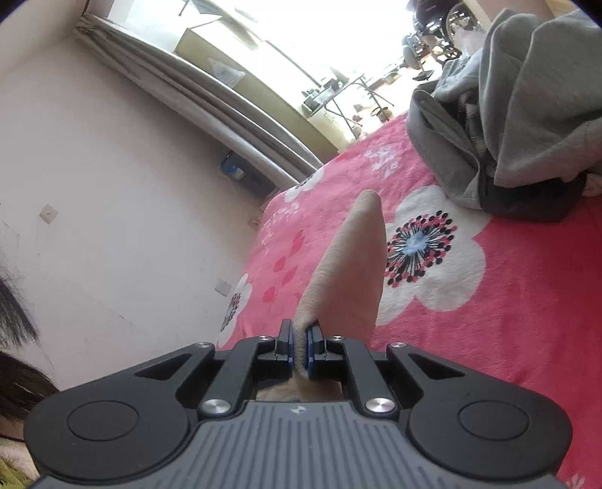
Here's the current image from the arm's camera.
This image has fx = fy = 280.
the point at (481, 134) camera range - 11.4in
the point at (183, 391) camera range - 2.4in
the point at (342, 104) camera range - 94.9in
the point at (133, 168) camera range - 54.5in
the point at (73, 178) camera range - 43.8in
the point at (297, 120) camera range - 76.7in
